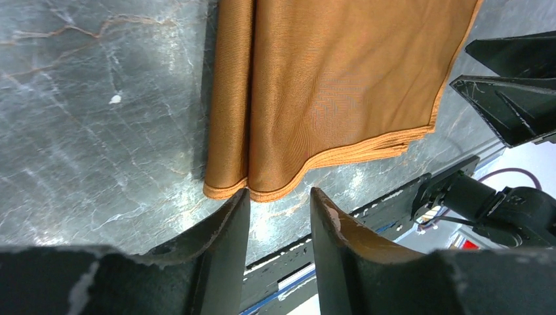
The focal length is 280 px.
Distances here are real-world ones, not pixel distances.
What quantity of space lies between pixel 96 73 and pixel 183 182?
0.072 metres

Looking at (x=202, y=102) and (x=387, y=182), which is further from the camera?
(x=387, y=182)

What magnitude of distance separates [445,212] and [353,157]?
353mm

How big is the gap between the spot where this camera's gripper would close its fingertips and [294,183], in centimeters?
4.2

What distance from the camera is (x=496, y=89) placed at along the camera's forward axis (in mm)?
242

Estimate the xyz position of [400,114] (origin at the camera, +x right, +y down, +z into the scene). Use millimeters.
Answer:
(113, -42, 271)

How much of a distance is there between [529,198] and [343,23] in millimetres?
397

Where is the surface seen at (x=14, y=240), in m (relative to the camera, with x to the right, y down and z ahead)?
(-0.119, 0.036, 0.125)

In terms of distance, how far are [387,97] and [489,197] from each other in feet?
0.991

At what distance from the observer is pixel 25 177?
11.6cm

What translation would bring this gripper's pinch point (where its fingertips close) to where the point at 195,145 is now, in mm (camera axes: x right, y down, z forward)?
(-46, -26, 8)

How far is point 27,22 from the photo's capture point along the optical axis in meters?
0.095

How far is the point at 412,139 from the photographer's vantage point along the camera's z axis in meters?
0.303

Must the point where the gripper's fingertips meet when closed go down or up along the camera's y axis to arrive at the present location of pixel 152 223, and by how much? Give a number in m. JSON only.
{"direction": "down", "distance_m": 0.019}

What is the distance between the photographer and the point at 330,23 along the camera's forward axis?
171mm

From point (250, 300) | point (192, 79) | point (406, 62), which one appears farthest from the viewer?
point (250, 300)

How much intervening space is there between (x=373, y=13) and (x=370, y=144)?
11.2cm

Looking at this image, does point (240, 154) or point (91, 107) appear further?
point (240, 154)

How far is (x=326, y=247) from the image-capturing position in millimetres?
90

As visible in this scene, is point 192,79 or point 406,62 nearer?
point 192,79

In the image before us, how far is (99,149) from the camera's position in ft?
0.420

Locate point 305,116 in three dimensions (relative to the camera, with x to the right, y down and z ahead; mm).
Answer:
(15, -28, 192)

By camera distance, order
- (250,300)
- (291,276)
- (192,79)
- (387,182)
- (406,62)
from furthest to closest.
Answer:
1. (387,182)
2. (291,276)
3. (250,300)
4. (406,62)
5. (192,79)

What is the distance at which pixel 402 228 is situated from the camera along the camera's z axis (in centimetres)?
44.9

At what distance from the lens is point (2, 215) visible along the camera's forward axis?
11.8 centimetres

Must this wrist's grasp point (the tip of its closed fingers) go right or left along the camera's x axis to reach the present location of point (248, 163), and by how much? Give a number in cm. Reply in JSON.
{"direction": "left", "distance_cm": 1.9}

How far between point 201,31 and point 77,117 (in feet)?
0.213
